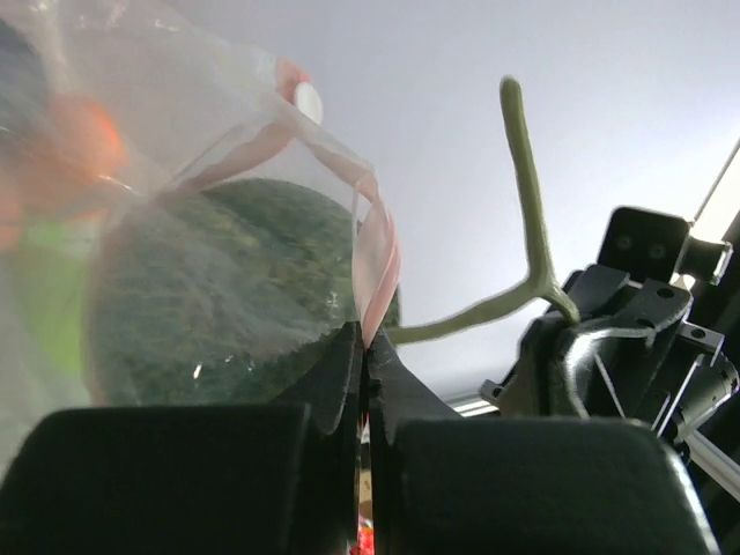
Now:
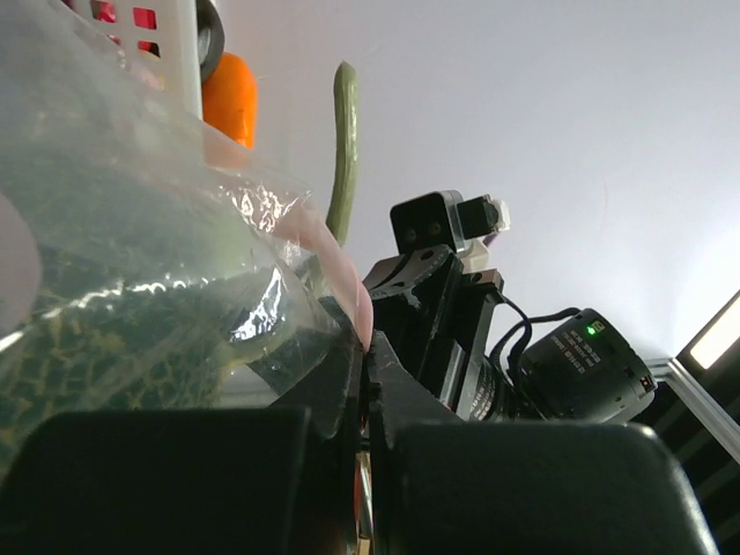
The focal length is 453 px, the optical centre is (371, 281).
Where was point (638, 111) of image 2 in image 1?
[532, 125]
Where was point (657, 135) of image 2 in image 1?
[554, 147]
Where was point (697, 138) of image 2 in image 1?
[591, 146]
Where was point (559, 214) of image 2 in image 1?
[475, 233]
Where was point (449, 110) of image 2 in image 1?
[345, 140]
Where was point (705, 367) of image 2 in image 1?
hidden
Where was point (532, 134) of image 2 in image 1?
[434, 157]
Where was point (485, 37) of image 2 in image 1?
[369, 64]
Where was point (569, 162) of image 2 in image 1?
[475, 181]
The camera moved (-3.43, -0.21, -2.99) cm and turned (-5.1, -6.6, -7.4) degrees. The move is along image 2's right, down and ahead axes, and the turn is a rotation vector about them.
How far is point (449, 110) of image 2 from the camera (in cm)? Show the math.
Match in image 1: (345, 140)
Lens distortion: small
With the camera's turn undone = (345, 140) rotated by (5.1, 6.6, 7.4) degrees = (419, 95)
Disparity in x = 419 - 449 = -30 px
Pixels from centre = 419 - 371 = 48 px
Depth = (focal length * move right - pixels from centre * move ahead) / disparity = (453 * (-3.43) - 48 * (-2.99)) / (-30) = (-1553.79 - (-143.52)) / (-30) = -1410.27 / (-30) = 47.0 cm
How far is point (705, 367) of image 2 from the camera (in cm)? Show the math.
Match in image 1: hidden, so can't triangulate
Depth by eye ≈ 178.1 cm
